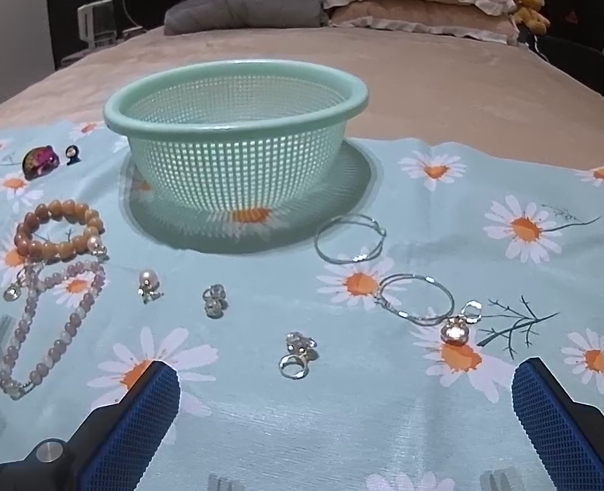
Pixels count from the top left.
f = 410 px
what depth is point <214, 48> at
89.6 cm
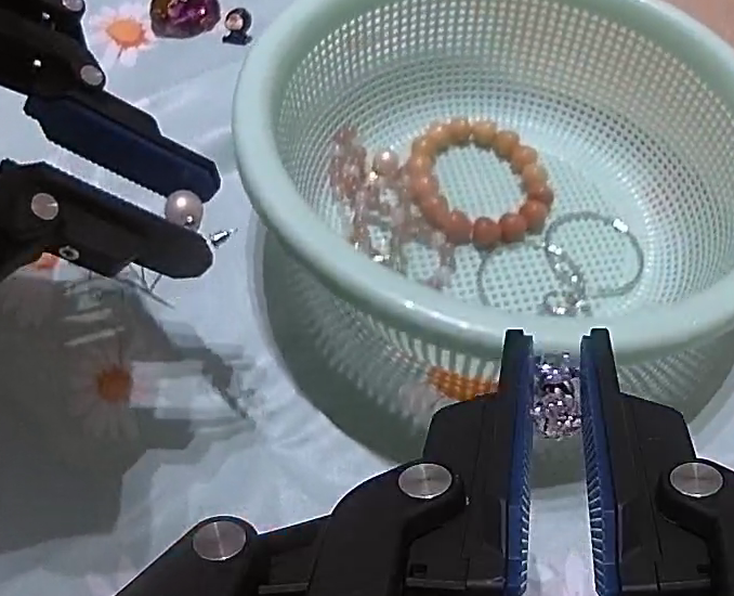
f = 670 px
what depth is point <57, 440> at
22.3 cm
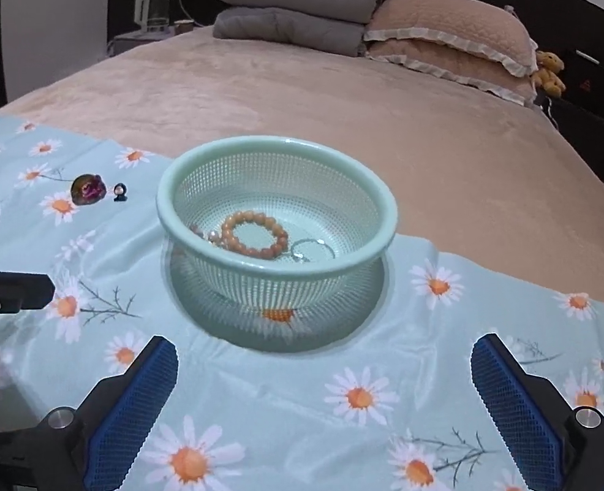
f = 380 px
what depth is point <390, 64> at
127.5 cm
